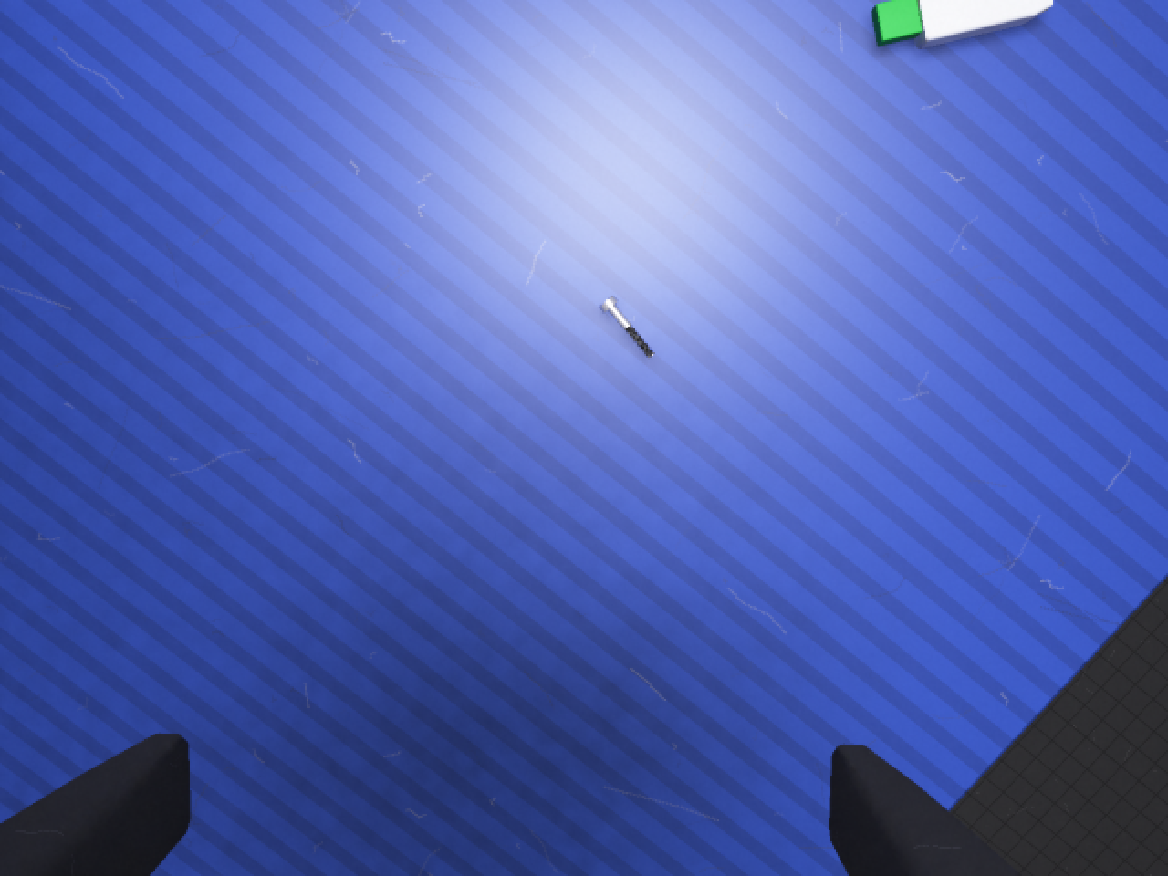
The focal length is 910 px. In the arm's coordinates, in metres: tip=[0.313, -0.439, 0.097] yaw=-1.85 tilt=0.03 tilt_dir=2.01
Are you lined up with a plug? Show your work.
Plug: pixel (949, 19)
Going straight down, the gripper lands at: (563, 532)
Offset right in the picture ≈ 0.109 m
Offset up in the picture ≈ 0.152 m
Picture right, in the arm's axes = (cos(yaw), sin(yaw)) = (cos(-1.85), sin(-1.85)) = (-0.276, -0.961)
Picture up, in the arm's axes = (-sin(yaw), cos(yaw)) = (0.961, -0.276)
Move = offset right * picture right + offset up * picture up = 0.109 * (-0.276, -0.961) + 0.152 * (0.961, -0.276) = (0.116, -0.147) m
Goal = tip + move = (0.313, -0.439) + (0.116, -0.147) = (0.429, -0.586) m
Distance to move = sqrt(0.116^2 + (-0.147)^2) = 0.187 m
Lined up (within 0.02 m)? 0.187 >= 0.02, so no
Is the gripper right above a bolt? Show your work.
Bolt: pixel (625, 323)
Going straight down, the gripper lands at: (563, 532)
Offset right in the picture ≈ 0.019 m
Offset up in the picture ≈ 0.066 m
Picture right, in the arm's axes = (cos(yaw), sin(yaw)) = (cos(-1.85), sin(-1.85)) = (-0.276, -0.961)
Picture up, in the arm's axes = (-sin(yaw), cos(yaw)) = (0.961, -0.276)
Move = offset right * picture right + offset up * picture up = 0.019 * (-0.276, -0.961) + 0.066 * (0.961, -0.276) = (0.058, -0.036) m
Goal = tip + move = (0.313, -0.439) + (0.058, -0.036) = (0.371, -0.475) m
Distance to move = sqrt(0.058^2 + (-0.036)^2) = 0.068 m
Lined up (within 0.02 m)? 0.068 >= 0.02, so no
